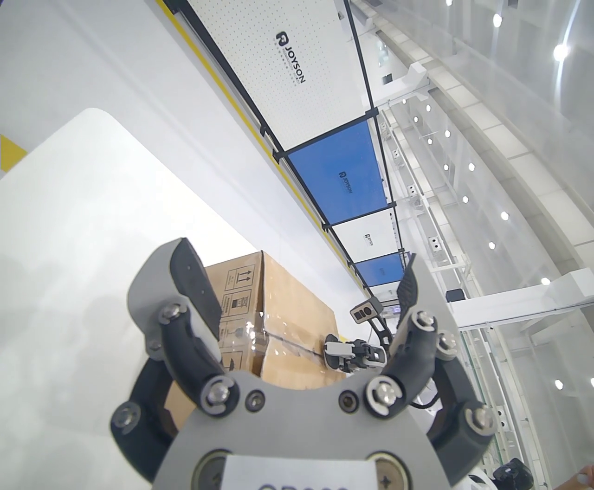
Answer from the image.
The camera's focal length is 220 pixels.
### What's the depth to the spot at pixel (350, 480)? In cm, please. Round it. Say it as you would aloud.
Four centimetres.

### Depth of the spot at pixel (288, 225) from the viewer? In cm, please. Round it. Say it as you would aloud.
Two hundred forty centimetres.

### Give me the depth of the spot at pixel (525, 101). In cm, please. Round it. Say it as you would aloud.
Three hundred seventy-nine centimetres.

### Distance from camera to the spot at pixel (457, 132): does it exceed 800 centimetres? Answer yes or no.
No.

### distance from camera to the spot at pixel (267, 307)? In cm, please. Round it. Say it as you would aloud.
Twenty-eight centimetres.

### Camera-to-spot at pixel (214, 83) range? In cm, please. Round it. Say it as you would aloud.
One hundred seventy-two centimetres.

